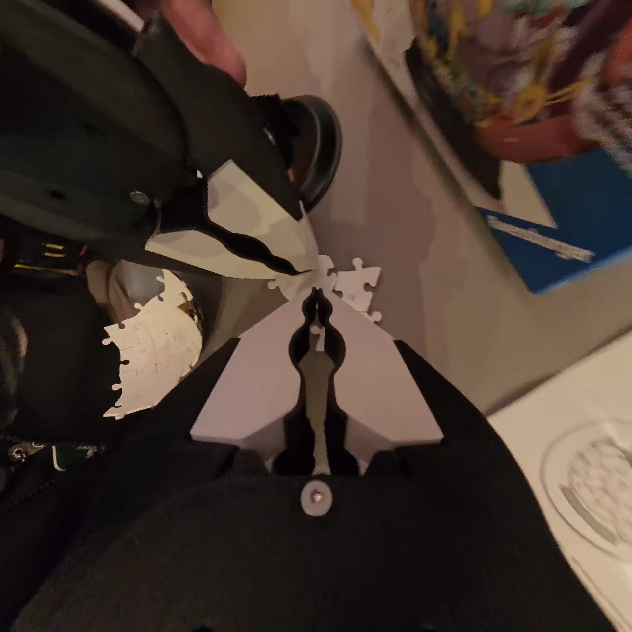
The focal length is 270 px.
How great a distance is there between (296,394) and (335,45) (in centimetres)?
22.9

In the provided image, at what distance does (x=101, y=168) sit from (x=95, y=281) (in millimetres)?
360

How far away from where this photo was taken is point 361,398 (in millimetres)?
74

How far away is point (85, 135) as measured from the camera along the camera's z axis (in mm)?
72

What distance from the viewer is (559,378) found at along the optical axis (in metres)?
0.115

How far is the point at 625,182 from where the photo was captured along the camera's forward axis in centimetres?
5.9

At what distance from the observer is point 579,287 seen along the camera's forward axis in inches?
4.44

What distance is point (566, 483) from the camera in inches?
4.40

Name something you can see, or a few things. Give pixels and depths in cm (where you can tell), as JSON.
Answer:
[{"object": "black ring stand", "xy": [321, 150]}, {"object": "white sheet", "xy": [581, 479], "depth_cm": 11.0}]

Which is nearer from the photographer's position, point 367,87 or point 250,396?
point 250,396

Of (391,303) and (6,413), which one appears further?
(6,413)

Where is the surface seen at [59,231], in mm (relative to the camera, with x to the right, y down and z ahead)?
(-96, -31, 99)

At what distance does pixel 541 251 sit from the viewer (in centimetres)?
9.3

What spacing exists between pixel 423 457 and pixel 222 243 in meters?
0.115

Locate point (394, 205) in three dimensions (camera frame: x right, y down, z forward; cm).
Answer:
(4.6, -6.5, 15.5)

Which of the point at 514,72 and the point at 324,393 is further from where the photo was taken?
the point at 324,393

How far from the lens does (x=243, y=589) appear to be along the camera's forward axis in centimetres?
4.0

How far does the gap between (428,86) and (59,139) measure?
5.34 inches
